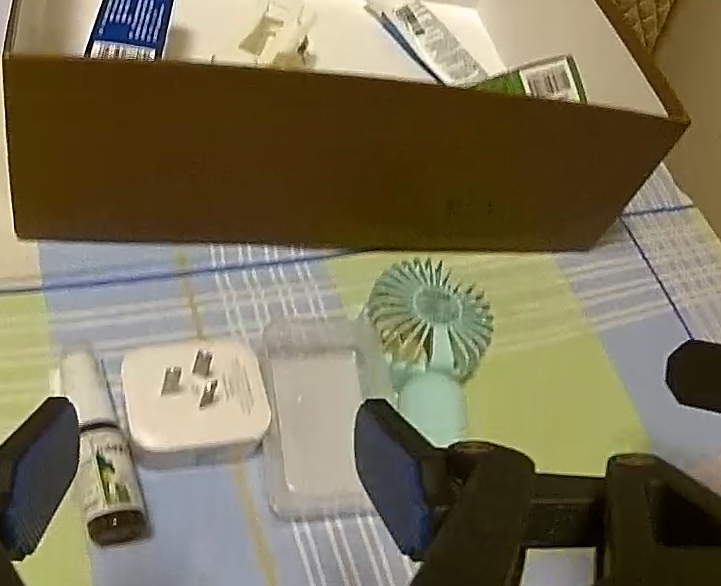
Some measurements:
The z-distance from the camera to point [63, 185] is 31.2 centimetres.
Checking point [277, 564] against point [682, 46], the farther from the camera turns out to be point [682, 46].
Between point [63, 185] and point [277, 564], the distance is 19.1 centimetres.
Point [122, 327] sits 33.5 centimetres from the camera.
